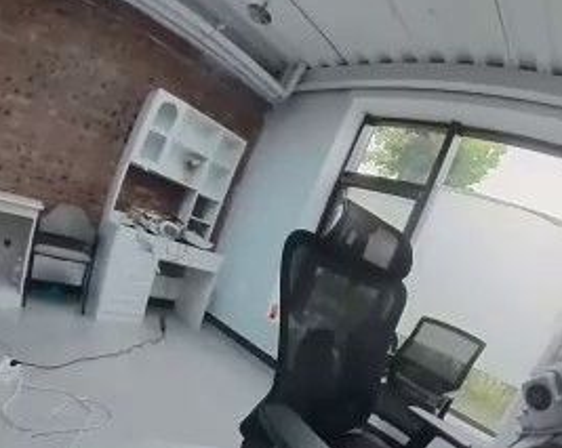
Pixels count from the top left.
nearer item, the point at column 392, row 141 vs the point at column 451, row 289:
The point at column 451, row 289
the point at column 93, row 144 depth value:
2.75 m
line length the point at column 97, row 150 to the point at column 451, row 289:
3.14 m
